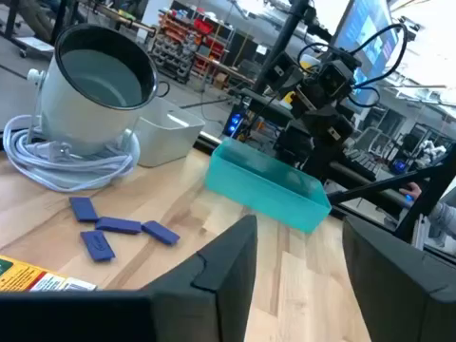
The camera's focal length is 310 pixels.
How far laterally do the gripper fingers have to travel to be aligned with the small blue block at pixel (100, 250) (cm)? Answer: Left 18 cm
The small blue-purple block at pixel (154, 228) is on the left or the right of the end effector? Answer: Left
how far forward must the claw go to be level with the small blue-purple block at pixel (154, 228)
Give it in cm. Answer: 22 cm
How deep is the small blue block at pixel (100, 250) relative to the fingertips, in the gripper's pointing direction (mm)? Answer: 153 mm
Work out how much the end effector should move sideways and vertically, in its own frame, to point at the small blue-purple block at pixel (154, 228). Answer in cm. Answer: Left 15 cm, down 13 cm
